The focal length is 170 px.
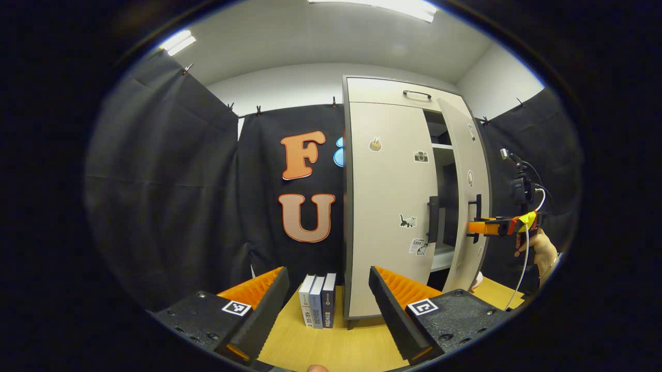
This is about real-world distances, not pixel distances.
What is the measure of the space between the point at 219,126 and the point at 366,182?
3.112 feet

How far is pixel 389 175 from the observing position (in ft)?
1.39

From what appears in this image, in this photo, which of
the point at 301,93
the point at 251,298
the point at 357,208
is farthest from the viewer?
the point at 301,93

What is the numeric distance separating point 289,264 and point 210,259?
49.6 centimetres

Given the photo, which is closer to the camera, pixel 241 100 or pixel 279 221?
pixel 279 221

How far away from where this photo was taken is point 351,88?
47.2 centimetres

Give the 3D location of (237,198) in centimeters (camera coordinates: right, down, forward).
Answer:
(-56.5, 6.9, 89.4)

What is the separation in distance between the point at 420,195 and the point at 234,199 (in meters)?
0.94

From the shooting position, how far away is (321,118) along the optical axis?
98.2 cm

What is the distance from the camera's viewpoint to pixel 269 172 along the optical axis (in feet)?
3.18

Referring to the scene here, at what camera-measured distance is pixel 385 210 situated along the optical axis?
414mm

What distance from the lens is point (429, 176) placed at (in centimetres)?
41.4

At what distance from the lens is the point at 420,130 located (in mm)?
433

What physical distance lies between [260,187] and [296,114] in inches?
23.81

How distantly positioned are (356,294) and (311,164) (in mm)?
785

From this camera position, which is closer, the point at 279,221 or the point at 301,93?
the point at 279,221

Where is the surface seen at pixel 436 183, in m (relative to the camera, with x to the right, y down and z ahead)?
(0.307, -0.016, 0.409)

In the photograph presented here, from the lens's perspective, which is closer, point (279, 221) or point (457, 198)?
point (457, 198)

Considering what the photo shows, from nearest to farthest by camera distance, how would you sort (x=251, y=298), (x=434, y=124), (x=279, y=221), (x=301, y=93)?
(x=251, y=298)
(x=434, y=124)
(x=279, y=221)
(x=301, y=93)

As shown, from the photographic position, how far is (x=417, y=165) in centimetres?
42.2

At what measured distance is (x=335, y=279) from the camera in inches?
21.84

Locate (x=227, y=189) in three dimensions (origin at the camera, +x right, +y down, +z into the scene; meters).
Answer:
(-0.602, 0.005, 0.838)

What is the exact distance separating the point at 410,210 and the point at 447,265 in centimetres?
29.5
